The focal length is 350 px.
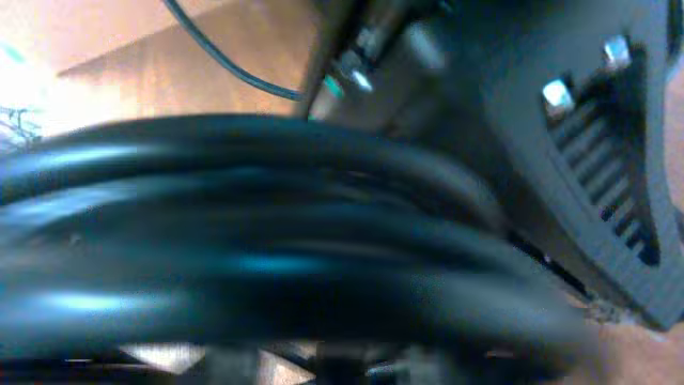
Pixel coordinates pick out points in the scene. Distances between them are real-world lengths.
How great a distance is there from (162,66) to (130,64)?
0.08 metres

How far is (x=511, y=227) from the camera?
7.6cm

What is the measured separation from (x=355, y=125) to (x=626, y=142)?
6.0 cm

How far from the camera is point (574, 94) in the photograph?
0.214ft

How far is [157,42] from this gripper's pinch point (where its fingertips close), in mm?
694

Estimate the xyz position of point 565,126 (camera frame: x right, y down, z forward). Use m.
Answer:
(0.045, -0.013, 0.069)

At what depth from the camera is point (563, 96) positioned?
2.43 inches

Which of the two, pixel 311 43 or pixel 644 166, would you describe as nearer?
pixel 644 166

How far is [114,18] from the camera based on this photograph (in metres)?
0.61

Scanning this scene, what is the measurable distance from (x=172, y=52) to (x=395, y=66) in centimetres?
63.4

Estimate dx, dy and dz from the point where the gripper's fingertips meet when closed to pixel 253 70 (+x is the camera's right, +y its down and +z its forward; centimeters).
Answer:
(-12.2, -20.8, 40.0)

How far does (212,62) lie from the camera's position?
1.750 ft

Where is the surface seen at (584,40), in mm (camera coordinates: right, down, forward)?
(45, -28, 63)

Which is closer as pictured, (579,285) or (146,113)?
(579,285)

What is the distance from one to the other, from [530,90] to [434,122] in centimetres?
1.6

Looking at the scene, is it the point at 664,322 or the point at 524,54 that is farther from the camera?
the point at 664,322

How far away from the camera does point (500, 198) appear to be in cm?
6.8

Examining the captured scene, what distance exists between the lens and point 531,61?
58mm

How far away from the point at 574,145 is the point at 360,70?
0.151 feet

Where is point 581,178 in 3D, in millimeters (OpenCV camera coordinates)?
(49, -3, 70)

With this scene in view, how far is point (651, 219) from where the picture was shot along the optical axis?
0.08 metres

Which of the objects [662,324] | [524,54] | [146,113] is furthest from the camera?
[146,113]

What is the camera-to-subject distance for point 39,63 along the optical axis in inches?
24.05

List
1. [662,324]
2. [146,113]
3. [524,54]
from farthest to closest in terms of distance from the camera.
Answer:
[146,113], [662,324], [524,54]

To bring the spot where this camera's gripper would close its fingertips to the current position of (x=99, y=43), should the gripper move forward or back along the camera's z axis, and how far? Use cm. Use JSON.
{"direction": "forward", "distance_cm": 53.3}

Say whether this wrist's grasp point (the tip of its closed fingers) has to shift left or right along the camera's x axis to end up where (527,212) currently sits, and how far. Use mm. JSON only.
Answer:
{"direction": "right", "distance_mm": 37}
